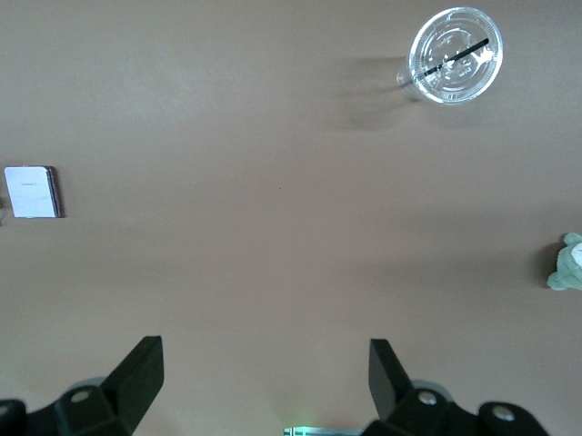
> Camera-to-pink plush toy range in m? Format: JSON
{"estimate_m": null}
> The spot at (127, 102) to the spot at (406, 255), how far in m? Format: JSON
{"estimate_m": 0.508}
> What's the camera depth reading for the grey-green plush toy in m? Format: JSON
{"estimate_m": 0.524}
> Find the distance between the spot at (477, 254) and the camera. Measure in m. Format: JSON
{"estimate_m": 0.574}
